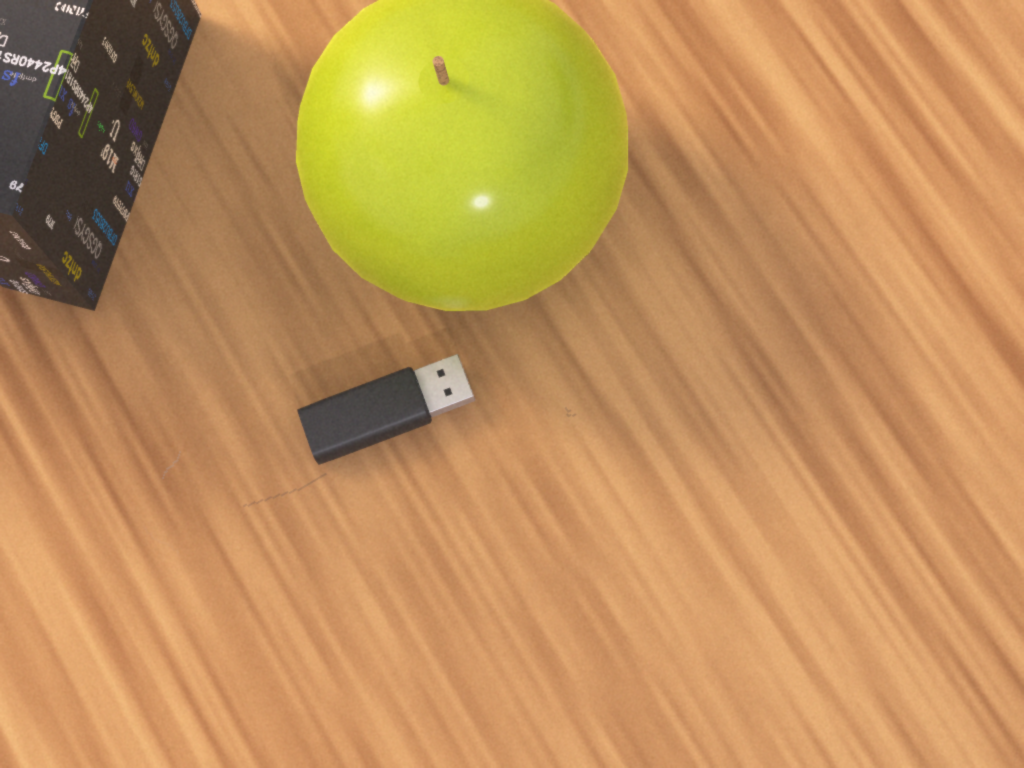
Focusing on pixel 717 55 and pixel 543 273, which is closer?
pixel 543 273

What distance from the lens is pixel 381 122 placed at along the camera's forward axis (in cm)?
49.0

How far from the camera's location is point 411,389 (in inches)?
21.14

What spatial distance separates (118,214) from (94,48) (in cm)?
5.6

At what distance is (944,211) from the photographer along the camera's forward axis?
0.548m

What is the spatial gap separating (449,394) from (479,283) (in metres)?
0.043

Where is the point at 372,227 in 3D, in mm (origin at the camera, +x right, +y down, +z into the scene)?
(-32, -36, 498)

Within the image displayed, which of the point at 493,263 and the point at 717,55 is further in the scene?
the point at 717,55

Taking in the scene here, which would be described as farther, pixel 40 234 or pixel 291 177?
pixel 291 177

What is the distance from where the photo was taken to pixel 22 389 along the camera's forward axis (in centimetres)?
55.7

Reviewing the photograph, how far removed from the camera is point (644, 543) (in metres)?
0.530

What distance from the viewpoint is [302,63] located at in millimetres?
576

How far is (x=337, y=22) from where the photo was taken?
1.900 ft

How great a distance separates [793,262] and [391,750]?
158 millimetres

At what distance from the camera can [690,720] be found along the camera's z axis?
0.516 meters

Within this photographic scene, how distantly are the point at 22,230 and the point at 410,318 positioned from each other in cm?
10.2

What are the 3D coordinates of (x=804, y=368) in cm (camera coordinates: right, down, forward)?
(7.3, -0.4, 53.9)
